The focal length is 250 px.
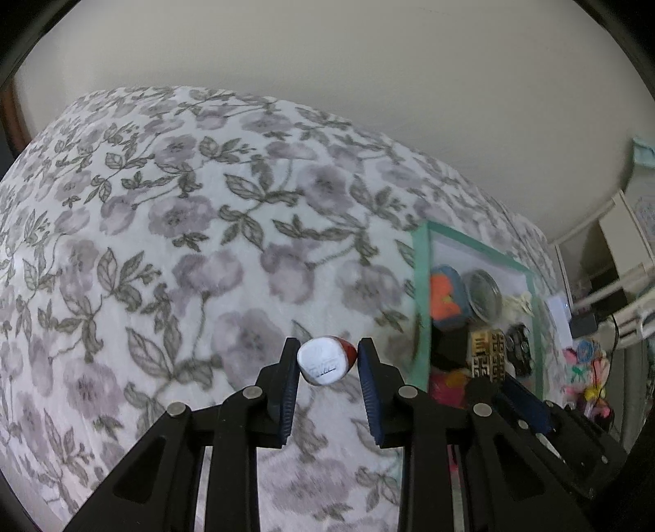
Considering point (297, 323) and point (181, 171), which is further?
point (181, 171)

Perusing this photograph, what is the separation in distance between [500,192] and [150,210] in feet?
2.033

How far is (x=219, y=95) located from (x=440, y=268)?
0.445 m

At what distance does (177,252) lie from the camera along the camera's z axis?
20.9 centimetres

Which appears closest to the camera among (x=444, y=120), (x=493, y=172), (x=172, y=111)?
(x=172, y=111)

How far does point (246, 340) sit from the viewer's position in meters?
0.199

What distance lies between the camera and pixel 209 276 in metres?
0.210

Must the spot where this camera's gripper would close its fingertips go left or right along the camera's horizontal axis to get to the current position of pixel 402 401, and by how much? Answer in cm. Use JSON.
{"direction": "right", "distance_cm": 2.6}

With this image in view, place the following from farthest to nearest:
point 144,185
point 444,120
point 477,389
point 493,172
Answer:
point 493,172 > point 444,120 > point 144,185 > point 477,389

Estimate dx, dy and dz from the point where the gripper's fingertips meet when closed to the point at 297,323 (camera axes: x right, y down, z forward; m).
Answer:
(-0.025, 0.002, 0.086)

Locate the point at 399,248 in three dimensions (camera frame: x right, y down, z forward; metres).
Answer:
(0.085, -0.038, 0.283)

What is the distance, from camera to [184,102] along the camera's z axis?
0.977 feet

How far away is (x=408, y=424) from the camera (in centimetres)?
7.0

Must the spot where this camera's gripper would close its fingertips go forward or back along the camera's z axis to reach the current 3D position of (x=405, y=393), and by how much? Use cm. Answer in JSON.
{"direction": "back", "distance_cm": 5.2}

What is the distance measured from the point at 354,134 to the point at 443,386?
1.223 feet

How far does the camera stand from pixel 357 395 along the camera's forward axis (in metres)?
0.205

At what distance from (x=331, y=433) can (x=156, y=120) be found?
0.477 meters

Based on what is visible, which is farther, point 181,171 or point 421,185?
point 421,185

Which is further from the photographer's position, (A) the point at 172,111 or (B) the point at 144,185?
(A) the point at 172,111

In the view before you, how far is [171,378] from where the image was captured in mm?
166

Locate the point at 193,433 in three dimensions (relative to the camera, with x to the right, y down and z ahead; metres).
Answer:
(-0.045, 0.052, 0.065)

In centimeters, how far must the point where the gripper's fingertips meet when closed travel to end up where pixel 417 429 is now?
7.4

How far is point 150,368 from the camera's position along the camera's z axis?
164 millimetres

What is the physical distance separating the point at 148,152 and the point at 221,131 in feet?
0.353

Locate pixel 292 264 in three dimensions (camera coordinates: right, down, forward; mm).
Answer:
(-33, -17, 238)

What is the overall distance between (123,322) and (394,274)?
10.84 inches

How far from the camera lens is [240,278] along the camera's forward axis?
218 millimetres
